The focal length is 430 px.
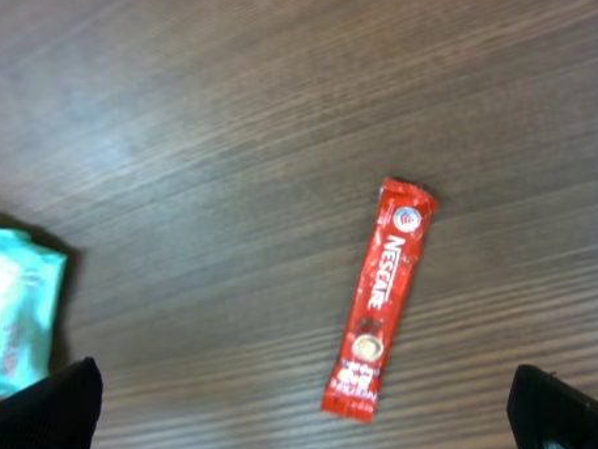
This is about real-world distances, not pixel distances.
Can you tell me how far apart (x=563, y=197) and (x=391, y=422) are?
173 millimetres

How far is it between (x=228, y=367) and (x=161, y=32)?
0.222m

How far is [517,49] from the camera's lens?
0.225m

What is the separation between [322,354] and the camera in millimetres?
276

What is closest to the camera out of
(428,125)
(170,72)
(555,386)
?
(555,386)

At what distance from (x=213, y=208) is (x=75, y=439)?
19.7 centimetres

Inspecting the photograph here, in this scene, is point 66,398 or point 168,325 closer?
point 66,398

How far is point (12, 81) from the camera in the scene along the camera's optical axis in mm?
291

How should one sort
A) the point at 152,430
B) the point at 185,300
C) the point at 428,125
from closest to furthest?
the point at 428,125
the point at 185,300
the point at 152,430

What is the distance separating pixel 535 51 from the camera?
22.3 cm

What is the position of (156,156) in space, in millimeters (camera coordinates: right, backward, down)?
(-93, -278, -44)

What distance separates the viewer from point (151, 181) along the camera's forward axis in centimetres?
28.1

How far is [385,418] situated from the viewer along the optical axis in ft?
0.901

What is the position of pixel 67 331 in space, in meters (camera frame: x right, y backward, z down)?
(-0.171, -0.314, 0.080)

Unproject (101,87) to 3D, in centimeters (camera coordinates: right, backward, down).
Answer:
(-12.9, -27.8, -9.0)

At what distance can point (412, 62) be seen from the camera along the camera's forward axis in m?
0.237

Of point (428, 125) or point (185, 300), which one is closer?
point (428, 125)

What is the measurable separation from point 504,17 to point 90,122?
259mm

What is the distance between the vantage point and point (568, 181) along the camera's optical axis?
0.756 feet

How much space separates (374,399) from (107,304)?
7.67 inches

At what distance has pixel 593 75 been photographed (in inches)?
8.65

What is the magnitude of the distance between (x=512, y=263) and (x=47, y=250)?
300 mm

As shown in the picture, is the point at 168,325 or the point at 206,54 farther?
the point at 168,325
